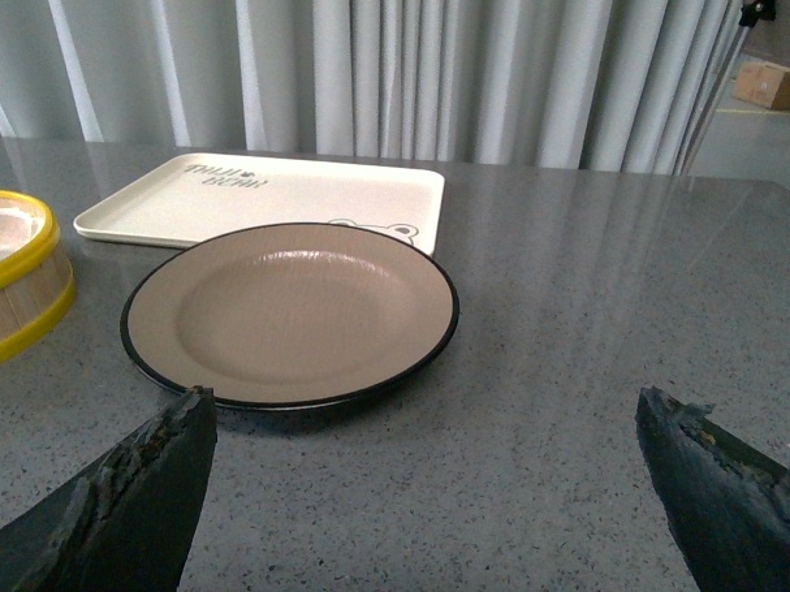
How far left/right must the TCP travel to sit in line with the grey-beige plate near (x=285, y=315)? (Unit: cm) Digits only. Count right as positive.
-7.4
How much reach is still needed along the approach axis to get level with the grey-beige plate near (x=285, y=315)? (Unit: cm) Digits only.
24.2
